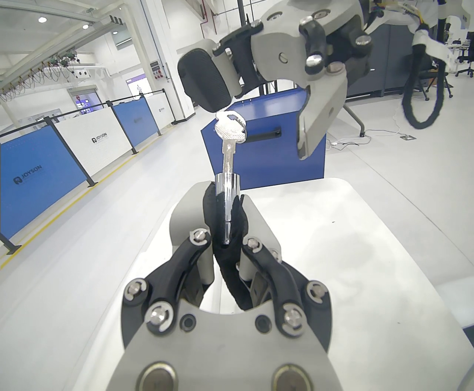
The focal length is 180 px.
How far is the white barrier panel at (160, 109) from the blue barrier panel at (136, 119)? 129.2 centimeters
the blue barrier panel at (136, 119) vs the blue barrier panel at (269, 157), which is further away the blue barrier panel at (136, 119)
